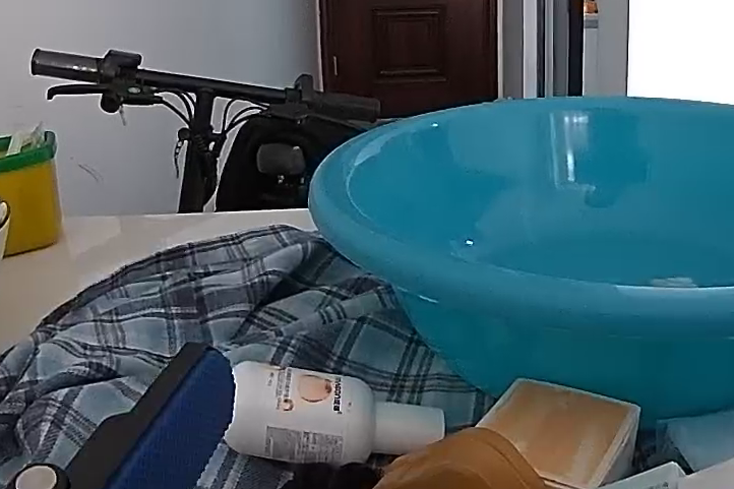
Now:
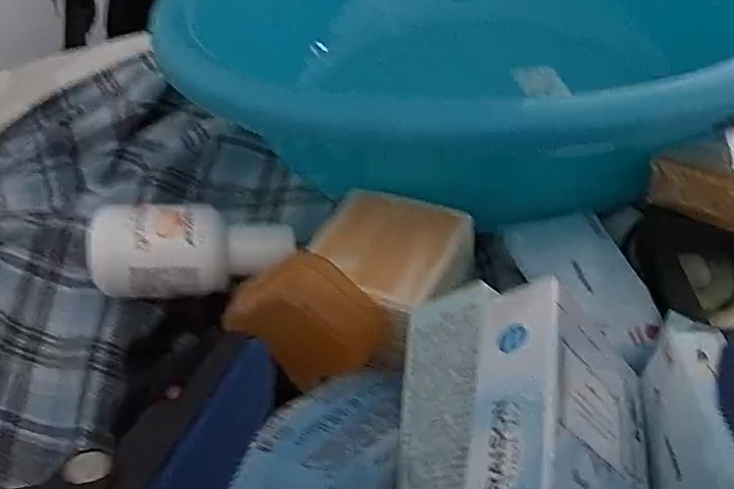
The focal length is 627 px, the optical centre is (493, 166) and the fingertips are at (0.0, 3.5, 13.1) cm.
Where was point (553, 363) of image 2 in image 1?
out of view
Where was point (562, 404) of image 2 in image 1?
out of view
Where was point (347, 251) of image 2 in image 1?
[514, 434]
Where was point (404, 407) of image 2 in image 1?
out of view
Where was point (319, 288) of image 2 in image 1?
[492, 462]
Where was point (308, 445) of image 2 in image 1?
out of view
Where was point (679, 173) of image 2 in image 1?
out of view
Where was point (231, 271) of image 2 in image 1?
[373, 447]
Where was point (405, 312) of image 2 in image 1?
out of view
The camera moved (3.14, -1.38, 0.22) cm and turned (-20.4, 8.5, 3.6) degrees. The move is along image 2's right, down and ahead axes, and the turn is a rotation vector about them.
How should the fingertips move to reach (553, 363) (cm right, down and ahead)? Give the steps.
In image 1: out of view, so can't triangulate
Depth ≈ 14.0 cm
Right of the camera ≈ 1.4 cm
Down from the camera ≈ 4.6 cm
From the fingertips = (right, down, depth) - fingertips = (1.4, 4.6, 14.0) - (0.0, 3.5, 13.1) = (1.4, 1.1, 0.9) cm
Between the fingers? maybe
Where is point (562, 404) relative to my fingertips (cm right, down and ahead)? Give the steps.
In image 1: out of view, so can't triangulate
Depth ≈ 13.4 cm
Right of the camera ≈ 1.5 cm
Down from the camera ≈ 5.4 cm
From the fingertips = (right, down, depth) - fingertips = (1.5, 5.4, 13.4) - (0.0, 3.5, 13.1) = (1.5, 1.9, 0.3) cm
Between the fingers? no
